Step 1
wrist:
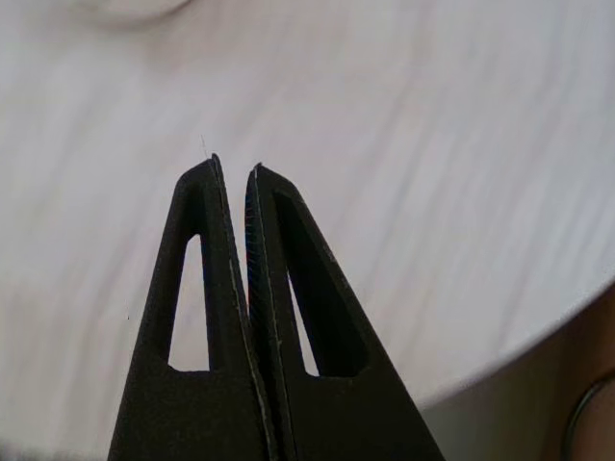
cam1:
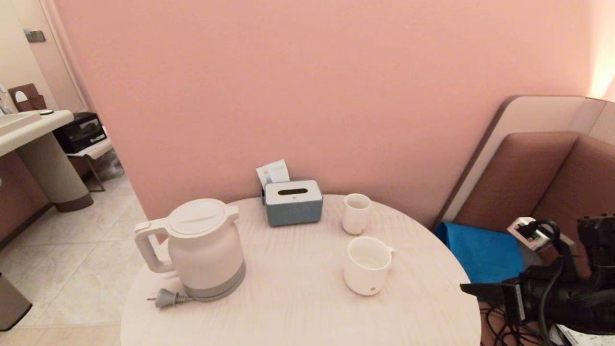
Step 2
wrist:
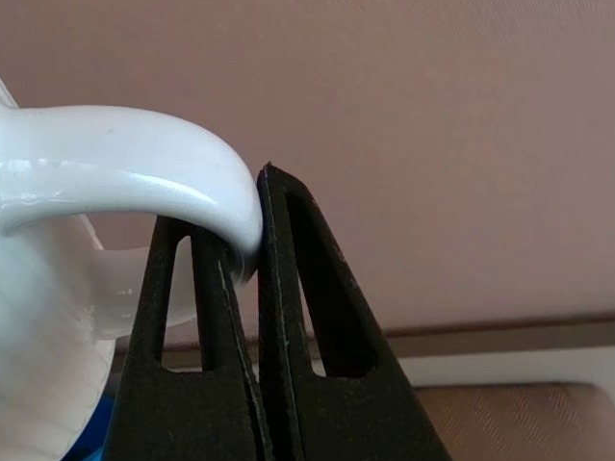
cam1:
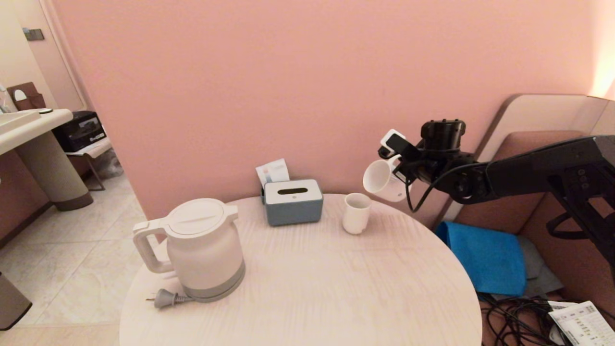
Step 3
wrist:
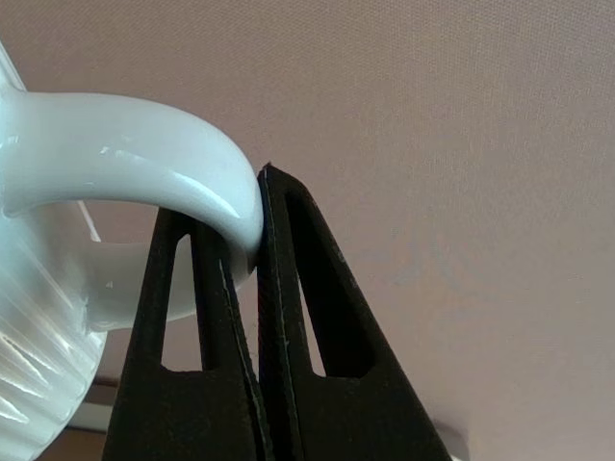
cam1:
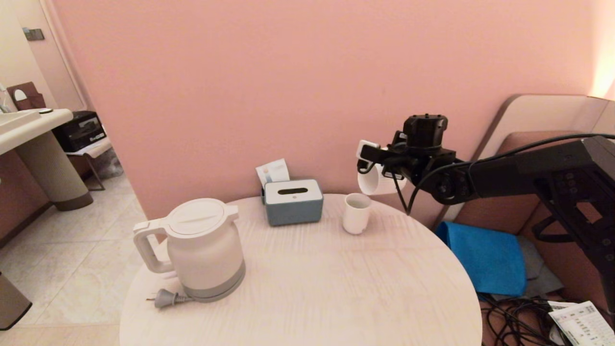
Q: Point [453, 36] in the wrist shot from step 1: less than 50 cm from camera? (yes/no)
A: yes
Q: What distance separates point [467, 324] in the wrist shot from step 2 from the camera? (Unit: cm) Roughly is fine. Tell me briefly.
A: Roughly 46 cm from the viewpoint.
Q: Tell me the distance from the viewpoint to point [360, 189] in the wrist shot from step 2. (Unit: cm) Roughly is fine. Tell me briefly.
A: I'd estimate 34 cm.
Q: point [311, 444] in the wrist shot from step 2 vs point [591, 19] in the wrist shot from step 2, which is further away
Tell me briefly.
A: Point [591, 19] in the wrist shot from step 2 is the farther one.
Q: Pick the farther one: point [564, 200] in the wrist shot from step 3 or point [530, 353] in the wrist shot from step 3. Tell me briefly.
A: Point [530, 353] in the wrist shot from step 3 is more distant.
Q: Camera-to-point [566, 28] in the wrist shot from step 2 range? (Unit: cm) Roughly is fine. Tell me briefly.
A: Looks like 25 cm.
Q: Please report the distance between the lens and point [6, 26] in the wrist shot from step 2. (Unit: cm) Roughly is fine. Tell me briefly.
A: Around 26 cm.
